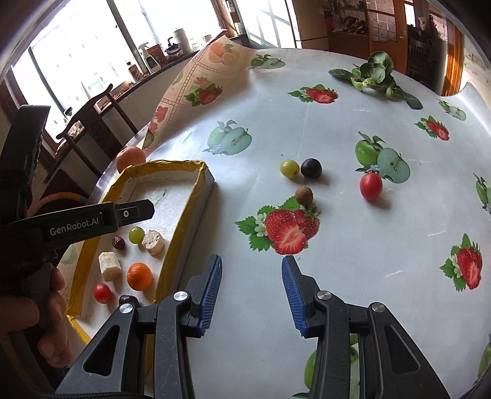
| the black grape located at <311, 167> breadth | 28 millimetres |
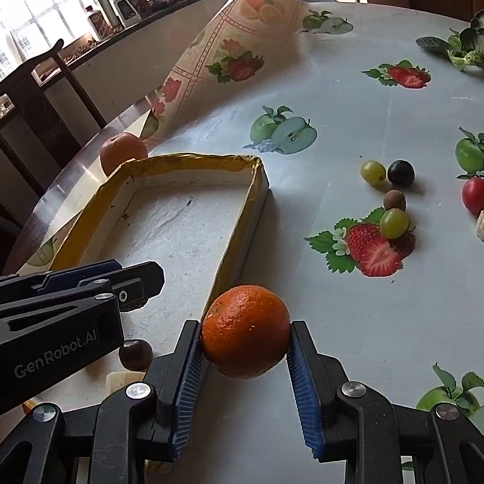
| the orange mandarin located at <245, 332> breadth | 32 millimetres |
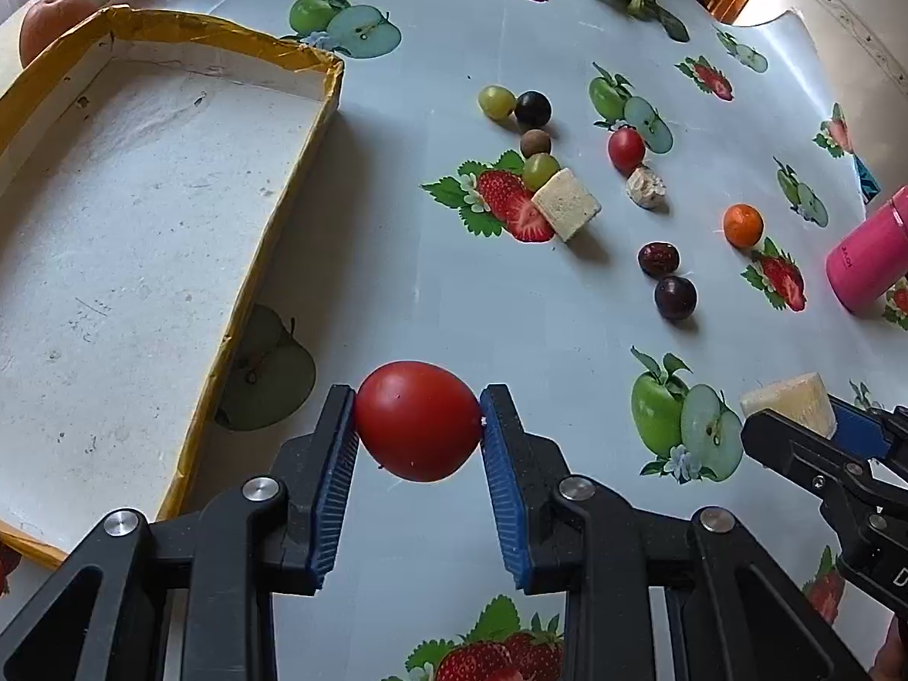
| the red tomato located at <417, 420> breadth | 32 millimetres |
